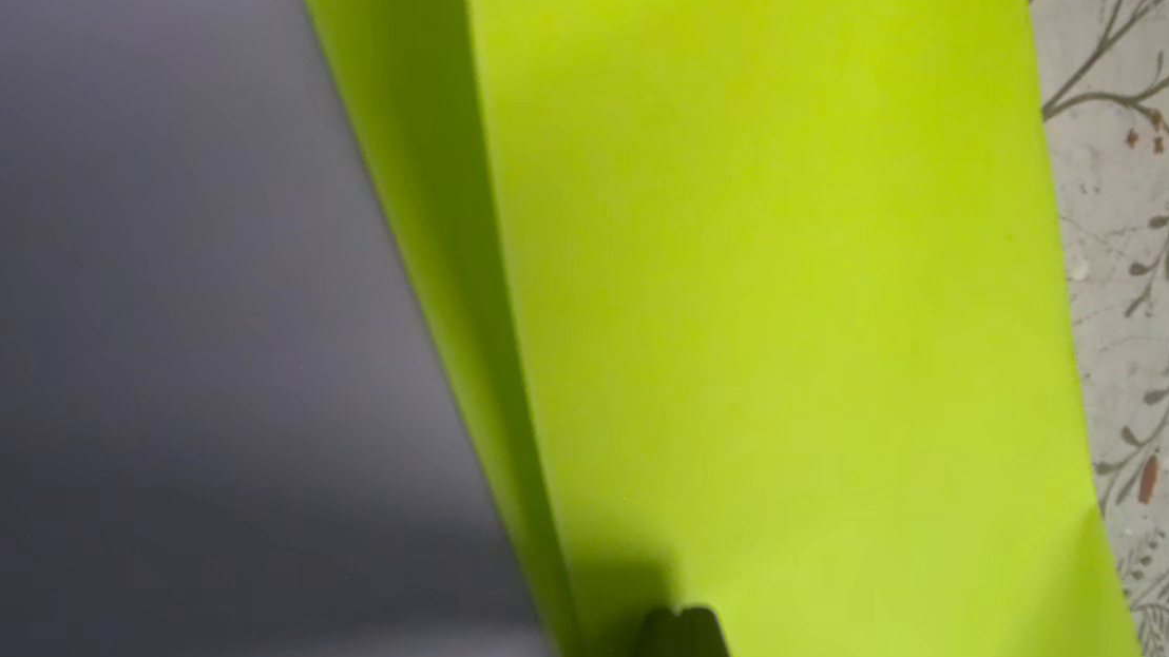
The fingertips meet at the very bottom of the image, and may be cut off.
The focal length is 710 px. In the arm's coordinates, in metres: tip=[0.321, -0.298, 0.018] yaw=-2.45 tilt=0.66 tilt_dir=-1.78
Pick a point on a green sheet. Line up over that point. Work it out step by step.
Green sheet: pixel (685, 7)
Going straight down, the gripper lands at: (667, 634)
Gap right in the image ~ -0.004 m
Gap up in the image ~ 0.076 m
Image right, in the arm's axes = (cos(yaw), sin(yaw)) = (cos(-2.45), sin(-2.45)) = (-0.770, -0.638)
Image up, in the arm's axes = (-sin(yaw), cos(yaw)) = (0.638, -0.770)
Move = gap right * image right + gap up * image up = -0.004 * (-0.770, -0.638) + 0.076 * (0.638, -0.770) = (0.052, -0.056) m
Target = tip + move = (0.321, -0.298) + (0.052, -0.056) = (0.373, -0.354) m
Length of the move = sqrt(0.052**2 + (-0.056)**2) = 0.076 m
Lined up before moving (within 0.02 m)? 0.076 >= 0.02, so no
